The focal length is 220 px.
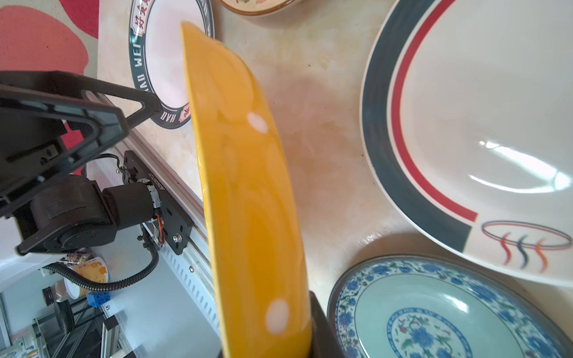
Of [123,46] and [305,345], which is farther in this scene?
[123,46]

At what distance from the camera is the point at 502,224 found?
0.138 m

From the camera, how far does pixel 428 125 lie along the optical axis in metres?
0.155

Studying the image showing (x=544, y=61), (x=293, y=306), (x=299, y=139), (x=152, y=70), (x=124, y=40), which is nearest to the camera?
(x=293, y=306)

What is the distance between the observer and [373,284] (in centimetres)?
18.6

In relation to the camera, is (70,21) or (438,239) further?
(70,21)

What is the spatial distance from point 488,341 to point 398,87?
16.7 cm

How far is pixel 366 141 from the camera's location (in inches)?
6.29

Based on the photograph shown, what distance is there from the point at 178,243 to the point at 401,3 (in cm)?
37.3

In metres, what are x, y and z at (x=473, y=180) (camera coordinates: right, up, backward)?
(0.119, -0.001, -0.146)

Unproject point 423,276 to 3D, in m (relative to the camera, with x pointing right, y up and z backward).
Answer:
(0.099, -0.067, -0.166)

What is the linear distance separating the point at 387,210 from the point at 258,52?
0.178 metres

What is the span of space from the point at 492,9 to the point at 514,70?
0.114ft

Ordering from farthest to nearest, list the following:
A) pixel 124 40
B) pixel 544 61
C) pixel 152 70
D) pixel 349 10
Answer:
1. pixel 124 40
2. pixel 152 70
3. pixel 349 10
4. pixel 544 61

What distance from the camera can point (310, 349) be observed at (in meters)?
0.068

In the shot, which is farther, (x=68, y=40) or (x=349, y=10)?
(x=68, y=40)

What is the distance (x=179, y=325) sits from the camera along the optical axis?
0.403 metres

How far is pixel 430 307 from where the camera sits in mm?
168

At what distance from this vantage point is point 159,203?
1.163ft

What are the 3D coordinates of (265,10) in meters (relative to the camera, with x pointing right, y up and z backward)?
(-0.016, 0.119, -0.166)

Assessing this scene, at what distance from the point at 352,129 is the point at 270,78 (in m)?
0.092

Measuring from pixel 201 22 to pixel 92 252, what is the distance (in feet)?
2.302

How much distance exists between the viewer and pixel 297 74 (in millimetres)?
198
